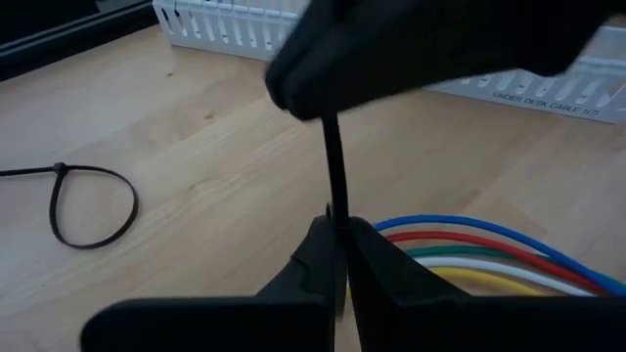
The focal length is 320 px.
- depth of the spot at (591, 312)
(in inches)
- 1.4 inches.
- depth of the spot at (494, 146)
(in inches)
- 9.2 inches.
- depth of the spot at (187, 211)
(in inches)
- 8.0 inches.
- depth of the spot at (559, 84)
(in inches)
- 9.1 inches.
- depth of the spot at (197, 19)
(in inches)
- 10.9 inches.
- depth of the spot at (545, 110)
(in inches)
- 9.9 inches.
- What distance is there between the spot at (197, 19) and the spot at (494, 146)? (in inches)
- 10.5 inches.
